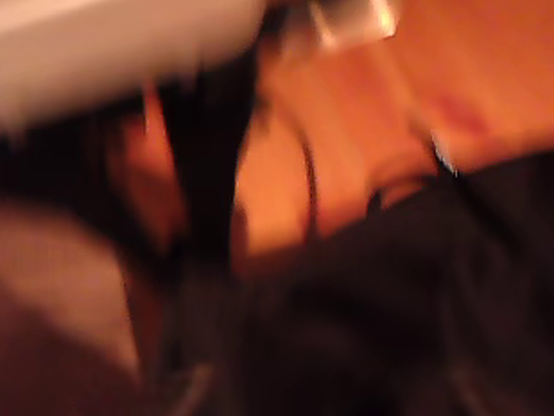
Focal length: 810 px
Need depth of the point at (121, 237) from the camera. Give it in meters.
0.25 m
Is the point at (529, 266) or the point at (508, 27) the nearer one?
The point at (529, 266)
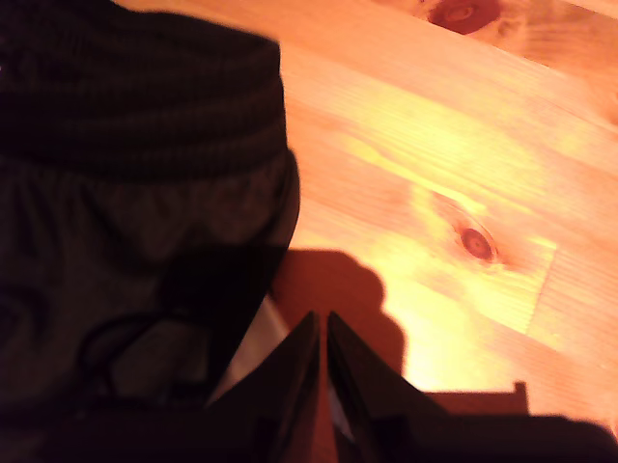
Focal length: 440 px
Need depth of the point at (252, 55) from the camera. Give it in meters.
0.25 m
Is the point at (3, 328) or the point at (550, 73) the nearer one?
The point at (3, 328)
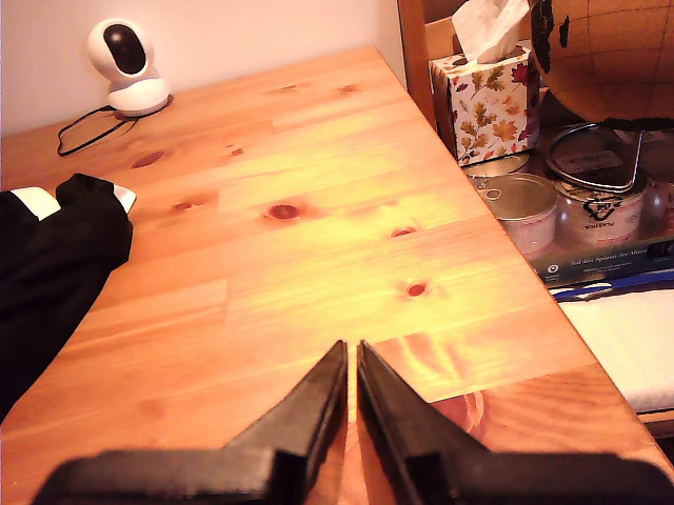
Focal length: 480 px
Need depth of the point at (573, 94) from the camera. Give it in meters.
0.53 m
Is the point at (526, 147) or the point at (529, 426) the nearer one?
The point at (529, 426)
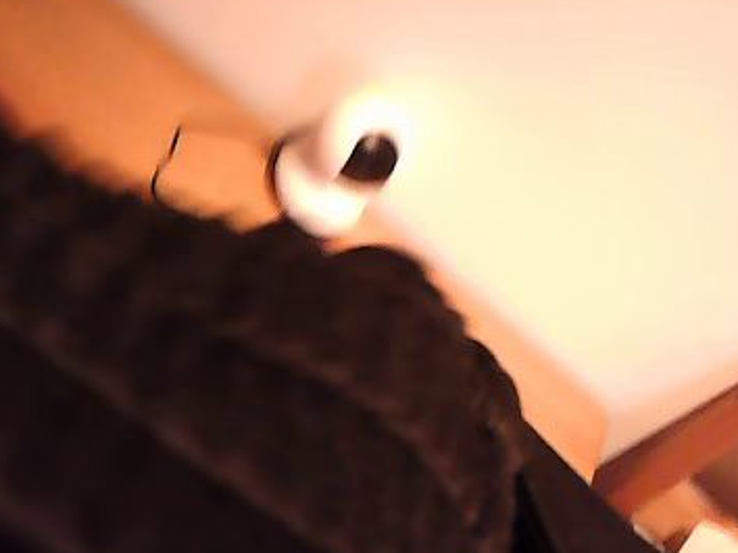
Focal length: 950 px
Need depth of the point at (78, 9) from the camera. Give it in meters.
0.81 m
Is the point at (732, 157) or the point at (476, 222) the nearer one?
The point at (732, 157)
